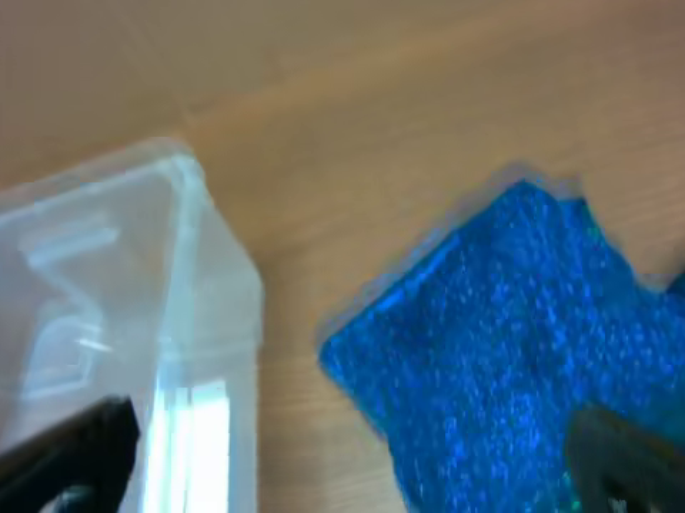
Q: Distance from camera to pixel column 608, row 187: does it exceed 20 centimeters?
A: yes
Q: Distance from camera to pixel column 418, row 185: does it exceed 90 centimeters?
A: no
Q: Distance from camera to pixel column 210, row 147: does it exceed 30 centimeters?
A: yes
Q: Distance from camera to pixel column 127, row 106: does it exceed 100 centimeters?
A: no
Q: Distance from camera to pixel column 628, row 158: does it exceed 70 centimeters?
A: no
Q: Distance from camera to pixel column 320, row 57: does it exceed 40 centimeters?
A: yes
